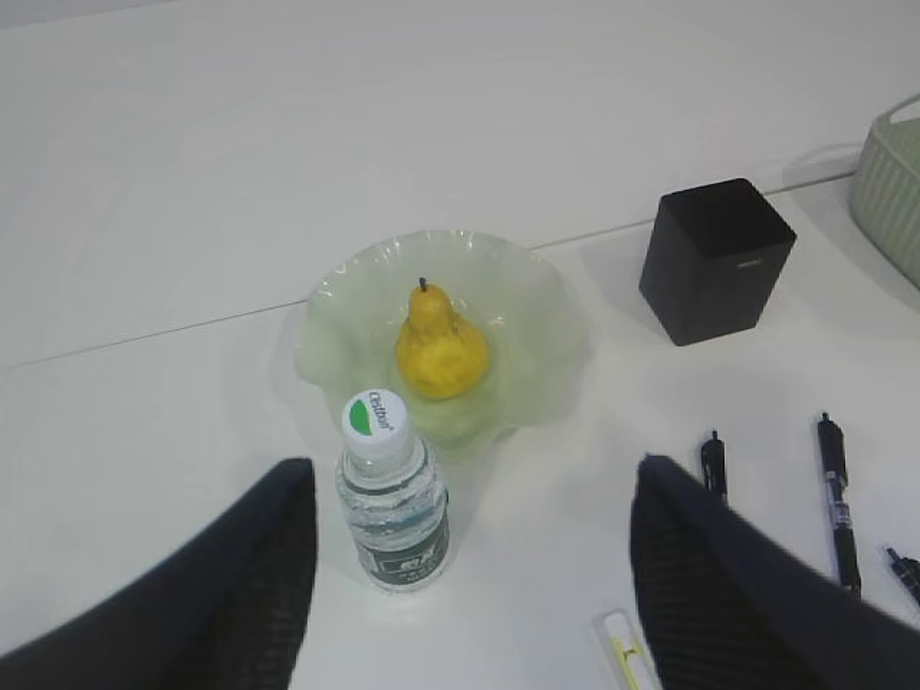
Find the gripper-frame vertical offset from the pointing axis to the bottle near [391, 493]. Down 139 millimeters
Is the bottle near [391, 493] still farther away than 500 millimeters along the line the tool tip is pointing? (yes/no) No
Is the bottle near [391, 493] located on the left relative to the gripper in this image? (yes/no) Yes
